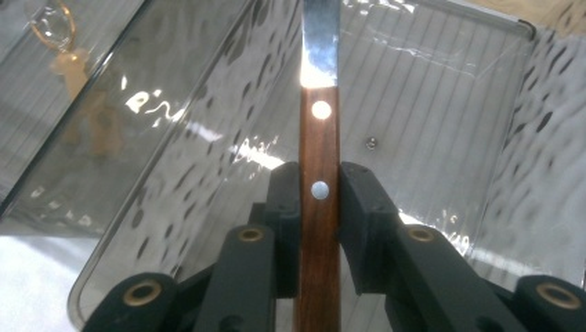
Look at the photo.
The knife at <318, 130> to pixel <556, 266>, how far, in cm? 10.4 cm
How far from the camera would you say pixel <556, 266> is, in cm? 11.1 cm
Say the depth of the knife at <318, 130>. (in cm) 8.8 cm
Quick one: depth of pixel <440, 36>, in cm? 20.8 cm
